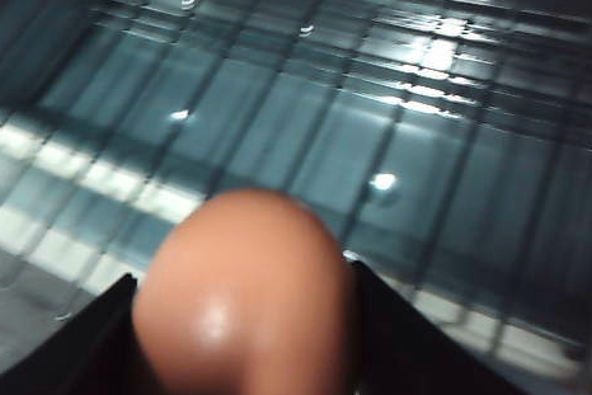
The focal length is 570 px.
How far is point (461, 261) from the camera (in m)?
0.216
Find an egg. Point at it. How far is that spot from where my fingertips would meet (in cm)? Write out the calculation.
Where the fingertips would meet: pixel (244, 285), depth ≈ 12.3 cm
Egg: pixel (243, 314), depth ≈ 9.2 cm
Ahead = object depth - fingertip depth = 9.2 - 12.3 = -3.1 cm
Right of the fingertips ≈ 0.0 cm
Down from the fingertips ≈ -0.3 cm
Distance = sqrt(ahead^2 + right^2 + down^2) = sqrt((-3.1)^2 + 0.0^2 + (-0.3)^2) = 3.1 cm
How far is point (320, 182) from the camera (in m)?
0.246
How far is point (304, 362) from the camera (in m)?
0.091
